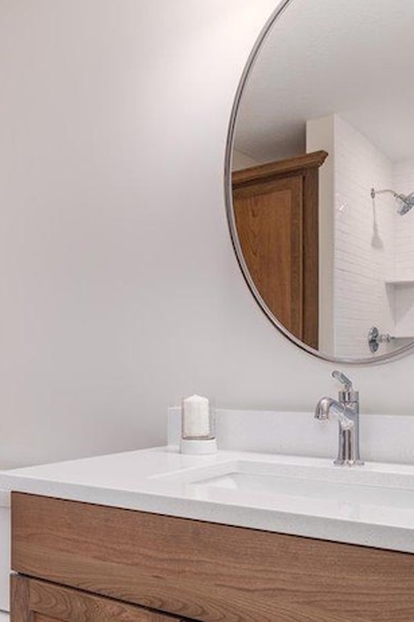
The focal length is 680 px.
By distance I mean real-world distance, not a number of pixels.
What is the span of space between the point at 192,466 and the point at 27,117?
1.35m

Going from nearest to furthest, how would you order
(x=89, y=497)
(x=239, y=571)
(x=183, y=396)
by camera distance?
(x=239, y=571) < (x=89, y=497) < (x=183, y=396)

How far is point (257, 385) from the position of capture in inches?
64.4

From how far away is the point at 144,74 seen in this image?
192 centimetres

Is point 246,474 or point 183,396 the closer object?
point 246,474

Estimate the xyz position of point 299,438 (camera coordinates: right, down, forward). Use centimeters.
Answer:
(20, 29, 152)

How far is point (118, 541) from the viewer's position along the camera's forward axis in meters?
1.09

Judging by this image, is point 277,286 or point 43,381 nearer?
point 277,286

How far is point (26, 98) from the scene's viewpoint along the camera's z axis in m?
2.21

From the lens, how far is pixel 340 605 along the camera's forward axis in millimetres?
862

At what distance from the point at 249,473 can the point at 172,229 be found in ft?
2.36

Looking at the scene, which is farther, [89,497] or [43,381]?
[43,381]

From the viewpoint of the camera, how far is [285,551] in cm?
91

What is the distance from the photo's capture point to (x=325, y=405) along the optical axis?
140 centimetres

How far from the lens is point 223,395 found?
169 cm

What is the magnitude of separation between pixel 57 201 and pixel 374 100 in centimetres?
101

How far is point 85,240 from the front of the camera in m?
2.01

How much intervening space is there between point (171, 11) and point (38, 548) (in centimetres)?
142

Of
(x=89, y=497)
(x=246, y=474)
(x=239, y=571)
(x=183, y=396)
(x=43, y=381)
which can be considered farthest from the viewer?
(x=43, y=381)

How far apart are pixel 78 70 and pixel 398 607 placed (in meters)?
1.77

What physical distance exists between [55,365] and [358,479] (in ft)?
3.52

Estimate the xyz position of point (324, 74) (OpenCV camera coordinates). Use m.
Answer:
(0.26, -0.52, 1.59)

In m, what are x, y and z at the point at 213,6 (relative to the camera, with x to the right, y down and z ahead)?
(0.01, -0.76, 1.80)
